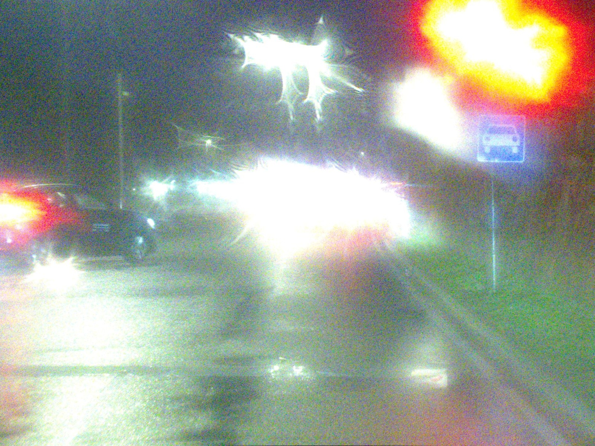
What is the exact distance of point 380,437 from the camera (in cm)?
790

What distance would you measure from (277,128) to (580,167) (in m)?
61.5

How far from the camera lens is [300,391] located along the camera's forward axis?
9.69m

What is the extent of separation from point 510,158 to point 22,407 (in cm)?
903

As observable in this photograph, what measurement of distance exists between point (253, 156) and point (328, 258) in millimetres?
7630

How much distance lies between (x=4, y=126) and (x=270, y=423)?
18.9 m

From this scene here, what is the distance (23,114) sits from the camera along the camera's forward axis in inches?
1027

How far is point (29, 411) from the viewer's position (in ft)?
28.1

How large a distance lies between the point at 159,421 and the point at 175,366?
2461 mm

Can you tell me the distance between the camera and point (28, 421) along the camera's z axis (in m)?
8.44

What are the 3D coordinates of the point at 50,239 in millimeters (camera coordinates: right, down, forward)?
(-4491, 308, 23240)

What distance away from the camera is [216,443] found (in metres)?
7.65

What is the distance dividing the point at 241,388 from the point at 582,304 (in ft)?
15.4

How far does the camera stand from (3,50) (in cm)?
2583

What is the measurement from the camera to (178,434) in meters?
8.00

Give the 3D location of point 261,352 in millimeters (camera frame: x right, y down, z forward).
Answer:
(-330, 1200, 11846)

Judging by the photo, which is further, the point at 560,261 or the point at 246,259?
the point at 246,259

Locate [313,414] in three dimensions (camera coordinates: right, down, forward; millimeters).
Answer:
(108, 1294, 8672)

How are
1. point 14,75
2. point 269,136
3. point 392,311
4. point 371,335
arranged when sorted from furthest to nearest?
point 269,136 → point 14,75 → point 392,311 → point 371,335

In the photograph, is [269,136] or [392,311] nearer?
[392,311]

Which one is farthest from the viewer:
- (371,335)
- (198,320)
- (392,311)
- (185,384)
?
(392,311)

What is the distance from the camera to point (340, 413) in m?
8.67

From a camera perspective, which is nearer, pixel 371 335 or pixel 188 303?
pixel 371 335
